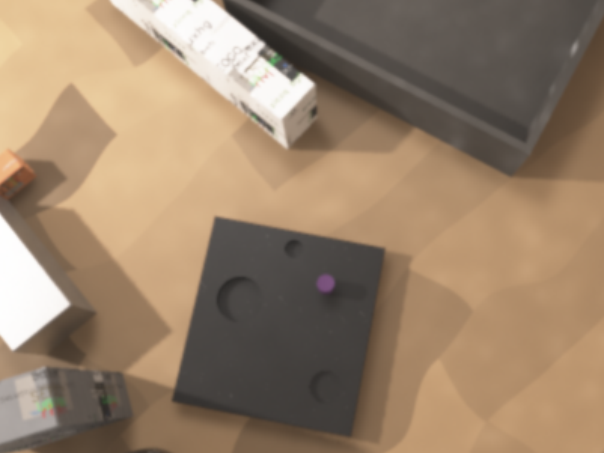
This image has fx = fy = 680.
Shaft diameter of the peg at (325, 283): 0.010 m
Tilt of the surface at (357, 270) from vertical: 90°
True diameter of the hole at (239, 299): 0.028 m
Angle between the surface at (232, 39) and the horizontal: 0°
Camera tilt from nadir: 14°
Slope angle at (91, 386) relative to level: 90°
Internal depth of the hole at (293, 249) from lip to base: 0.004 m
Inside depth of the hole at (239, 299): 0.005 m
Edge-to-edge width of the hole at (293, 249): 0.011 m
